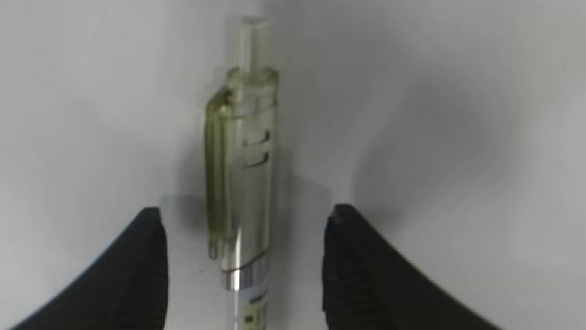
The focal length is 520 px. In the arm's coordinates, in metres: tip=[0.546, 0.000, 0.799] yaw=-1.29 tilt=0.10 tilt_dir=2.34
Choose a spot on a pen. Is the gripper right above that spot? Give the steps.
Pen: at (246, 228)
Where the gripper would land: (242, 221)
Error right in the image ≈ 0.002 m
Error up in the image ≈ 0.003 m
Image right, in the arm's axes = (cos(yaw), sin(yaw)) = (cos(-1.29), sin(-1.29)) = (0.277, -0.961)
Image up, in the arm's axes = (-sin(yaw), cos(yaw)) = (0.961, 0.277)
Move = error right · image right + error up · image up = 0.002 · (0.277, -0.961) + 0.003 · (0.961, 0.277) = (0.003, -0.001) m
Target = tip + move = (0.546, 0.000) + (0.003, -0.001) = (0.549, -0.001) m
Length of the move = √(0.003² + (-0.001)²) = 0.003 m
Lined up (within 0.02 m)? 0.003 < 0.02, so yes
